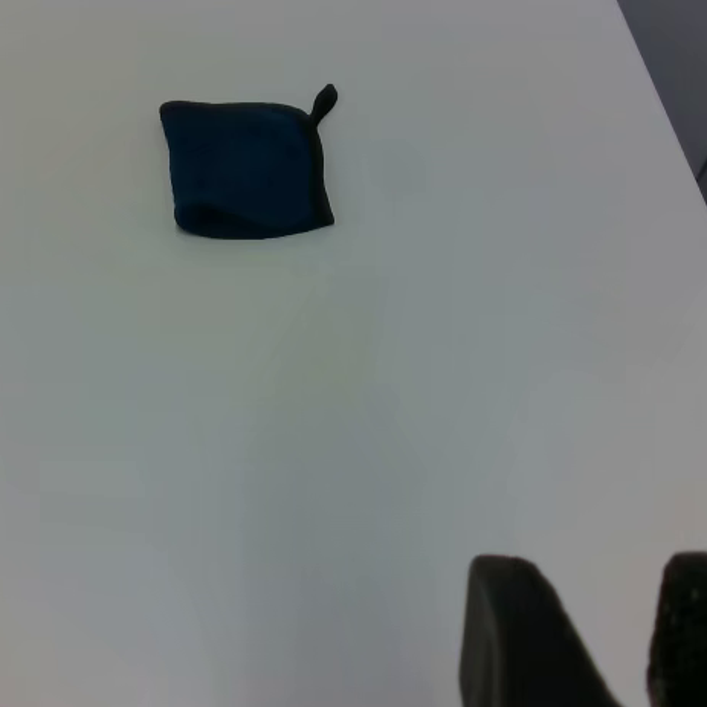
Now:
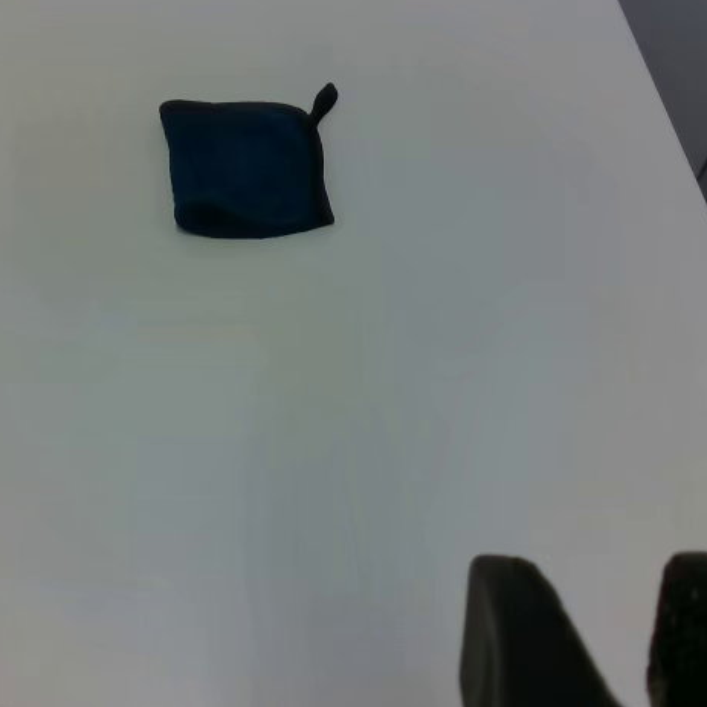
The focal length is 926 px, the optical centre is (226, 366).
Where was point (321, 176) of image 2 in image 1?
[321, 177]
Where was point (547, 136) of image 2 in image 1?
[547, 137]
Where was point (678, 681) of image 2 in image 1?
on the gripper
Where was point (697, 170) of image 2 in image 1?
[696, 171]
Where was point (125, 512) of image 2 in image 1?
[124, 512]
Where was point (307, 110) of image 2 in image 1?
[307, 111]
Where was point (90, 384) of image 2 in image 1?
[90, 384]
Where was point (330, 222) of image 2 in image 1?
[331, 222]
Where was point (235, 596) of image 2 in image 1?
[234, 596]
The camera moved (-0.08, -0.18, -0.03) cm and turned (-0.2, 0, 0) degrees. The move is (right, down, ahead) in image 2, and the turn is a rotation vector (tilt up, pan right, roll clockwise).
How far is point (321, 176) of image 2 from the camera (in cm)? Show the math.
In image 1: (321, 177)
Lens distortion: small
With the camera's turn undone = (321, 177) rotated by (0.2, 0, 0) degrees = (321, 174)
Shift in y = 174 − 176 = -2 px, too small to triangulate
Estimated depth ≈ 63.5 cm
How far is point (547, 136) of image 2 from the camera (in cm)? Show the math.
In image 1: (547, 137)
Lens distortion: small
With the camera's turn undone = (547, 137) rotated by (0.2, 0, 0) degrees = (547, 134)
Shift in y = 134 − 136 = -2 px, too small to triangulate
Estimated depth ≈ 66.1 cm
